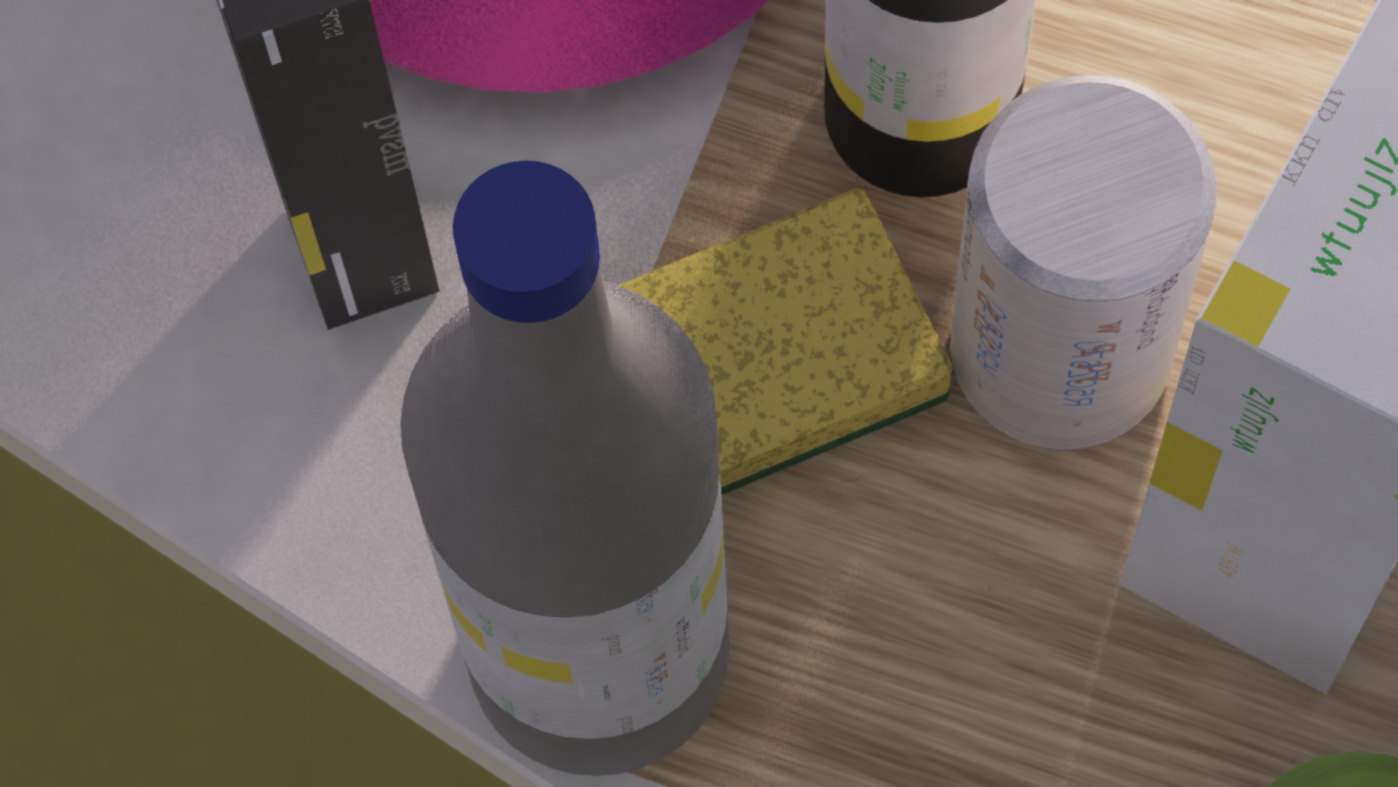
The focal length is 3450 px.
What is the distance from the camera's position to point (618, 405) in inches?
30.89

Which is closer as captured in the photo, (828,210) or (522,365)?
(522,365)

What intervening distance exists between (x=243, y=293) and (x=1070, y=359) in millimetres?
260

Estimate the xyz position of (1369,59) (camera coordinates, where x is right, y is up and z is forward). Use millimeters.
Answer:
(163, 81, 838)

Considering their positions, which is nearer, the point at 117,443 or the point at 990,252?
the point at 990,252

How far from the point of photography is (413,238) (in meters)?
1.002

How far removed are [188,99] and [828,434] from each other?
0.230 metres

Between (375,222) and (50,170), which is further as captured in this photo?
(50,170)

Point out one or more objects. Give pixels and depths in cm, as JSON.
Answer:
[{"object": "sponge", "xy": [803, 336], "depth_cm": 100.8}, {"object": "bottle", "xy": [569, 487], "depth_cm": 79.3}]

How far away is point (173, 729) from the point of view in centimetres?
193.9

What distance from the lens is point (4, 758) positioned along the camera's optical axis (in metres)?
1.935

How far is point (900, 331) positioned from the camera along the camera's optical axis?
100.8 cm

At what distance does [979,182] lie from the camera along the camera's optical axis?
0.919 m

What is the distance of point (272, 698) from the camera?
1944mm

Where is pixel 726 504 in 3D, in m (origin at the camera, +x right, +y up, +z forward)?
(0.008, -0.033, 1.016)

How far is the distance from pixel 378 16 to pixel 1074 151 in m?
0.248

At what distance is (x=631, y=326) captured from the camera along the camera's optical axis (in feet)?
2.601

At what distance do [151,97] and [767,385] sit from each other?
8.65 inches
